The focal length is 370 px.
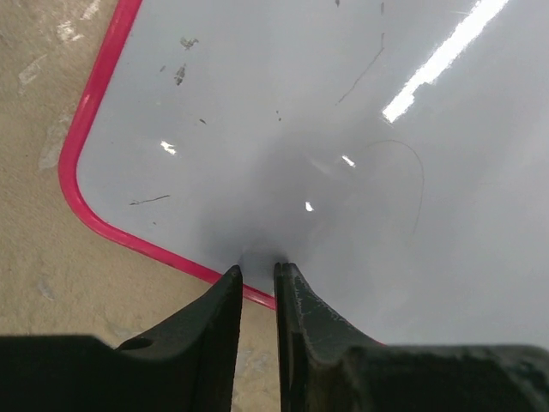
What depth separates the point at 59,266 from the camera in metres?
0.150

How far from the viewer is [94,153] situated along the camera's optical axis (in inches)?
5.03

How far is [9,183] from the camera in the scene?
13.4cm

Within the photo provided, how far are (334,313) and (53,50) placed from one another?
0.115 metres

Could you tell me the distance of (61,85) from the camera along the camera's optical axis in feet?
0.394

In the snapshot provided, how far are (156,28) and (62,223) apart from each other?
8.0 cm

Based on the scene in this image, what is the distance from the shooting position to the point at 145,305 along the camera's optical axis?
0.524 ft

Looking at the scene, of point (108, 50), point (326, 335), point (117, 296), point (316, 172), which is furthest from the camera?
point (117, 296)

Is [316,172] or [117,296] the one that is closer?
[316,172]

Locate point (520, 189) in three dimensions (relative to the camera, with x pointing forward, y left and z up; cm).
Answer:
(14.2, -9.7, 0.7)

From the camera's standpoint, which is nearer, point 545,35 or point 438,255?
point 545,35

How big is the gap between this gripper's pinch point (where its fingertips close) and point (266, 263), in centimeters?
0.4

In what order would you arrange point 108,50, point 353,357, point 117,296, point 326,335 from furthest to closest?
point 117,296, point 108,50, point 326,335, point 353,357

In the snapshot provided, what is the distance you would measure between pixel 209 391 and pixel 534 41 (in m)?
0.141

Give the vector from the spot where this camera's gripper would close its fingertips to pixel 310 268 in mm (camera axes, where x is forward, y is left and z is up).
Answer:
(6, -19, -1)

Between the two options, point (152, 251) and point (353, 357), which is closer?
point (353, 357)

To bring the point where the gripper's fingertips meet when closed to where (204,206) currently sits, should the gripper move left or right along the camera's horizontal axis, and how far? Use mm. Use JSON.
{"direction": "left", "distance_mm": 22}

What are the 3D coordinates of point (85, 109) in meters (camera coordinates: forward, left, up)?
(0.121, 0.062, 0.031)

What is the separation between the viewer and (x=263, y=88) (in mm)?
122

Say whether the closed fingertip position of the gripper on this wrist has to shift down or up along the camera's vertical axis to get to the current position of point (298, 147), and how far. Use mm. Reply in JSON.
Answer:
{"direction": "up", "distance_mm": 46}

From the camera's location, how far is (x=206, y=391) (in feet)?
0.213

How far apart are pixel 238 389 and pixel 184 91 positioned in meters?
0.147

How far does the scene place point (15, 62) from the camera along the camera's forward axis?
11.6 centimetres

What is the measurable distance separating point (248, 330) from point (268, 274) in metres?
0.034

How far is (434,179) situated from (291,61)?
69mm

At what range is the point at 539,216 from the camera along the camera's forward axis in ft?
0.486

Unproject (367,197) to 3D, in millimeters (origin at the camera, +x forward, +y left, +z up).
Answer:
(141, -36, 3)
